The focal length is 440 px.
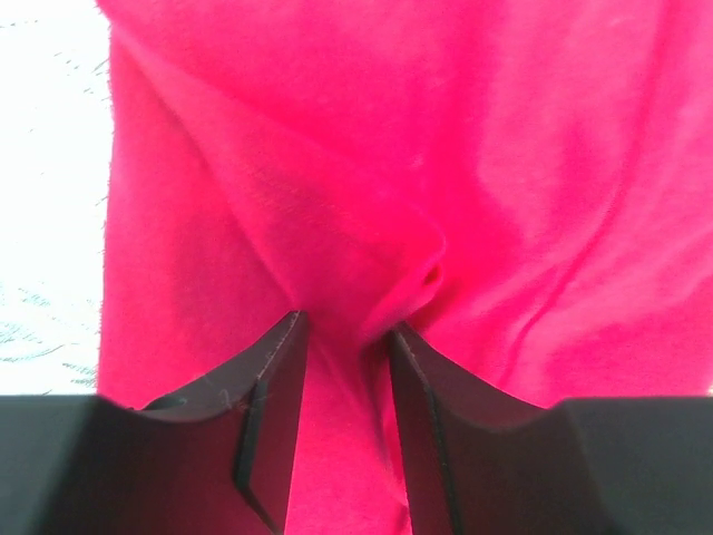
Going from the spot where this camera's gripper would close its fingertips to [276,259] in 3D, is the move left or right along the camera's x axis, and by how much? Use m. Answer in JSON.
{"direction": "left", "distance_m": 0.022}

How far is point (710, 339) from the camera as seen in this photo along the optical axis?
0.146 m

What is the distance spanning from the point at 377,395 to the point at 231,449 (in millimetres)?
103

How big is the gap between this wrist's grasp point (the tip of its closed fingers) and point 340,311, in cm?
0.5

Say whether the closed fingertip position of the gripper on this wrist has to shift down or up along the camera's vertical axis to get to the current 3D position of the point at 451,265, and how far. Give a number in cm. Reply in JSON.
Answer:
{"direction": "up", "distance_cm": 2.0}

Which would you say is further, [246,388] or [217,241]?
[217,241]

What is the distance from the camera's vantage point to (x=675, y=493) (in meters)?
0.030

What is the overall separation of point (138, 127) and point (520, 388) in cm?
15.5

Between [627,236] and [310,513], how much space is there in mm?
154

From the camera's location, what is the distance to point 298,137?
5.42 inches

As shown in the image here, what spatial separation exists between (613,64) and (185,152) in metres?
0.139

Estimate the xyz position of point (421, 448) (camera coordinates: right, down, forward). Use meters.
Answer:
(0.014, 0.034, 0.084)

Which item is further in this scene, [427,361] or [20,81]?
[20,81]

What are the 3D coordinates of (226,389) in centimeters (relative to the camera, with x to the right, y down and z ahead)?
(-2.3, 2.2, 8.3)

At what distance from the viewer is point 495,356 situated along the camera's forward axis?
150 millimetres

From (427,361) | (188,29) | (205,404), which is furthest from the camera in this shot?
(188,29)

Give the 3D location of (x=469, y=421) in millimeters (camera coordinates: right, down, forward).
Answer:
(17, 20, 59)

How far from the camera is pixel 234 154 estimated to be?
137mm

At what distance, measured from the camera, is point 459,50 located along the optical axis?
5.28 inches

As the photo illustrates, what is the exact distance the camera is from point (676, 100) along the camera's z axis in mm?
136

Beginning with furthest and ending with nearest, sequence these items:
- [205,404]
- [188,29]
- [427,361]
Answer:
[188,29] > [427,361] > [205,404]

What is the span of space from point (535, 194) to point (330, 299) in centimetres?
7.6

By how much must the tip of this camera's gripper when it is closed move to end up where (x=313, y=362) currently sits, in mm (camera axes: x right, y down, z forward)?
(-11, 15, 8)

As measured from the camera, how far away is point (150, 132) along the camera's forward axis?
139 mm

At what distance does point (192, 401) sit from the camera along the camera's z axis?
0.244ft

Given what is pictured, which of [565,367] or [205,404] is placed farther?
[565,367]

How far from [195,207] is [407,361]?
0.288 ft
